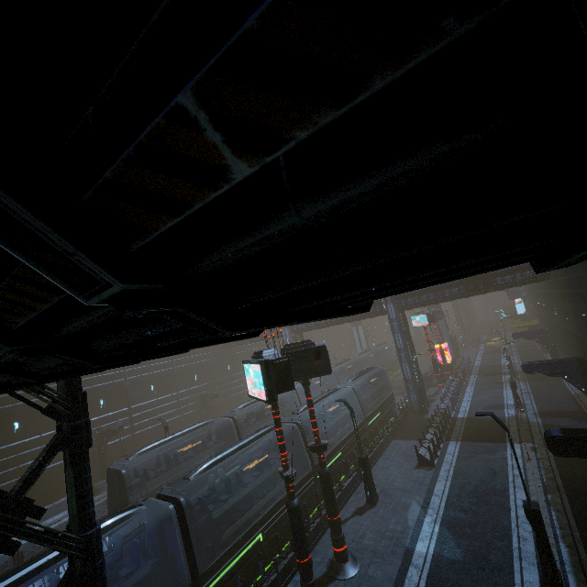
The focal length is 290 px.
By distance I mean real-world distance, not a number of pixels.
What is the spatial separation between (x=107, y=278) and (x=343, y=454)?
23.0 m

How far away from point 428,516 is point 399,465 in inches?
216

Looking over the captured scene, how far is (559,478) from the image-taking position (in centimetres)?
1522

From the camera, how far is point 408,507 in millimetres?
15391

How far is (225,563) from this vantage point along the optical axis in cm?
1176

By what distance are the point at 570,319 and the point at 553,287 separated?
2781 mm

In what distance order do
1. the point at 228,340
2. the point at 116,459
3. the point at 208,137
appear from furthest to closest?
the point at 116,459 > the point at 228,340 > the point at 208,137

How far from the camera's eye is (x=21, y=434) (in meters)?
25.3

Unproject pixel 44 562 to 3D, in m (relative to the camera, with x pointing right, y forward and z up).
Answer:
(-7.23, 8.52, -7.82)

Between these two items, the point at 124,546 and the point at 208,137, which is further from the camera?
the point at 124,546

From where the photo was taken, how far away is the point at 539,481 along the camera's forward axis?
602 inches

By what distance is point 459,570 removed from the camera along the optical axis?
442 inches

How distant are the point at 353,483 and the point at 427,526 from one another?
5.02 metres

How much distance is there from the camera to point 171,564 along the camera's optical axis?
11.0 metres

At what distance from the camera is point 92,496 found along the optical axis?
22.0ft

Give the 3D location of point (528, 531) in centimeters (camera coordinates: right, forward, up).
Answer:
(989, 1234, -1000)

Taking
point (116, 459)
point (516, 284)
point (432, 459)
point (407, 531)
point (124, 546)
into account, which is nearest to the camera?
point (407, 531)

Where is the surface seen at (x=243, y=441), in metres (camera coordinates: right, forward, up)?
(-2.61, 15.34, -7.74)

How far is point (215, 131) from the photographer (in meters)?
0.55

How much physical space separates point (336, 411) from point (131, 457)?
13.8 metres

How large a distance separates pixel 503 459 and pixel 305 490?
1230 cm

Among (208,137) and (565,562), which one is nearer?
(208,137)

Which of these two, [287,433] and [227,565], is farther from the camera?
[287,433]
